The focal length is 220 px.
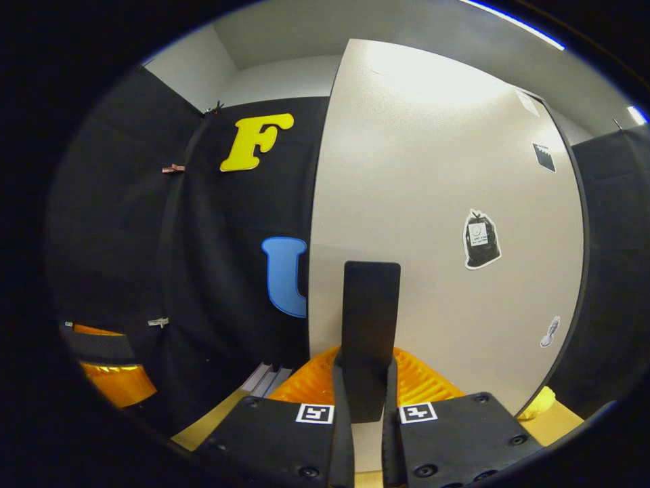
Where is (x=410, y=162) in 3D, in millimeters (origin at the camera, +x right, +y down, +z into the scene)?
(66, -76, 153)

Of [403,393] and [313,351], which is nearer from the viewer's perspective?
[403,393]

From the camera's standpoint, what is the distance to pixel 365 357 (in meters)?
0.103

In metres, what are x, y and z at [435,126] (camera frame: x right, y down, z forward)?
(0.094, -0.125, 0.153)

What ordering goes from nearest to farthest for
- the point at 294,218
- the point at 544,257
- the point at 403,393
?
the point at 403,393
the point at 544,257
the point at 294,218

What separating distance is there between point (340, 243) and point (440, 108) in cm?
18.4

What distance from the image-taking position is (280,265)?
719mm

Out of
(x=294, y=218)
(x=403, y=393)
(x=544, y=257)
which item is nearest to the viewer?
(x=403, y=393)

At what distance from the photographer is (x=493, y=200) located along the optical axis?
13.7 centimetres

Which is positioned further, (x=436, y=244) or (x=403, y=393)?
(x=436, y=244)

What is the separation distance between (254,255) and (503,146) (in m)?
0.744

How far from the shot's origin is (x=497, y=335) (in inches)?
4.93

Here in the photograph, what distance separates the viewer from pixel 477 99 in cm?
14.5

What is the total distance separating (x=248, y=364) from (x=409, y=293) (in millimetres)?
901

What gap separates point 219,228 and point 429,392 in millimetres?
837

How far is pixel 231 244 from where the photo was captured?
0.751 metres

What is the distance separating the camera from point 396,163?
0.507 feet

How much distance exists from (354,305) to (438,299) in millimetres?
74

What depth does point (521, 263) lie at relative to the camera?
0.419 ft

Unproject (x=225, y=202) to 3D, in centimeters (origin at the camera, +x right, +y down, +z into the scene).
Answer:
(-38.8, -17.8, 75.6)

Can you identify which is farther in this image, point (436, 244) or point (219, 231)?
point (219, 231)

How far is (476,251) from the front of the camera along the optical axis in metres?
0.137
